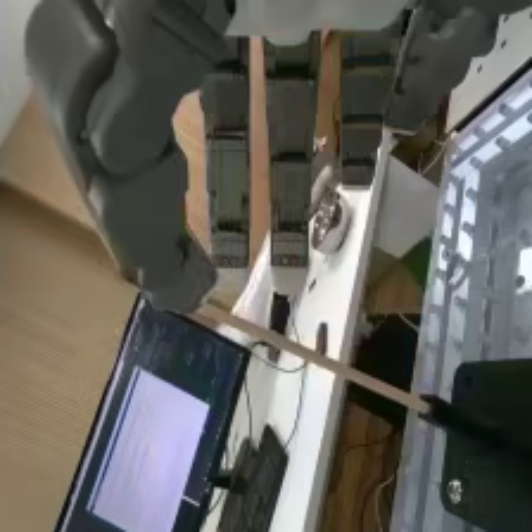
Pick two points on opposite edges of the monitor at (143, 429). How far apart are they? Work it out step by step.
True size ≈ 32.4 cm
Edge pixels: (98, 414), (222, 457)
Apparent size = √((222 − 98)² + (457 − 414)²) = 131 px
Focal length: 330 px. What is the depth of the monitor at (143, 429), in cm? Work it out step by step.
Depth = focal length × true size ÷ apparent size = 330 × 32.4 ÷ 131 = 81.6 cm
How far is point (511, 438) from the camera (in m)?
0.172
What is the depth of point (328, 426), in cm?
52.7
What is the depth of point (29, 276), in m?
2.332
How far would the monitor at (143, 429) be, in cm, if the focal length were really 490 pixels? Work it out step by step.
Depth = focal length × true size ÷ apparent size = 490 × 32.4 ÷ 131 = 121.2 cm
